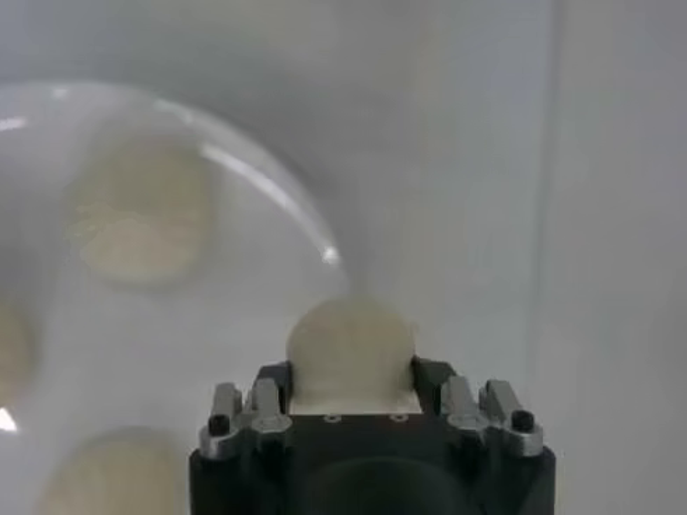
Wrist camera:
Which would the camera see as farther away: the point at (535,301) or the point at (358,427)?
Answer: the point at (535,301)
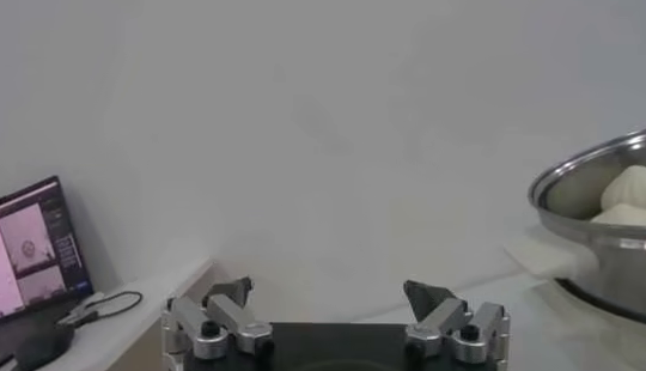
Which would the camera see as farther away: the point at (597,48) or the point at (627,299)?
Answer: the point at (597,48)
